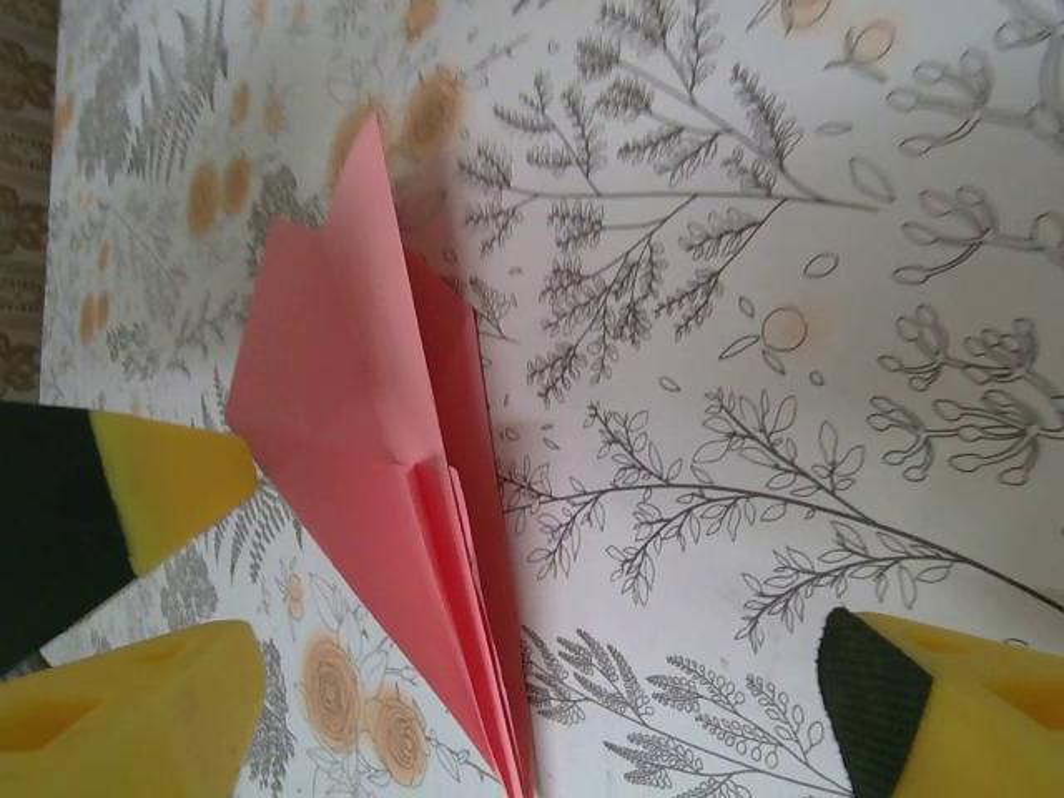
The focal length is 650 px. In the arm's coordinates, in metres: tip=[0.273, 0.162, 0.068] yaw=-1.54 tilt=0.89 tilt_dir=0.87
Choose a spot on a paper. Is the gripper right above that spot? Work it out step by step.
Paper: pixel (359, 408)
Spot straight below the gripper: (729, 587)
Error right in the picture: about -0.108 m
Error up in the picture: about 0.045 m
Picture right, in the arm's axes = (cos(yaw), sin(yaw)) = (cos(-1.54), sin(-1.54)) = (0.031, -1.000)
Picture up, in the arm's axes = (-sin(yaw), cos(yaw)) = (1.000, 0.031)
Move = error right * picture right + error up * picture up = -0.108 * (0.031, -1.000) + 0.045 * (1.000, 0.031) = (0.042, 0.109) m
New position = tip + move = (0.273, 0.162) + (0.042, 0.109) = (0.315, 0.271) m
Length of the move = sqrt(0.042^2 + 0.109^2) = 0.117 m
Lined up (within 0.02 m)? 0.117 >= 0.02, so no
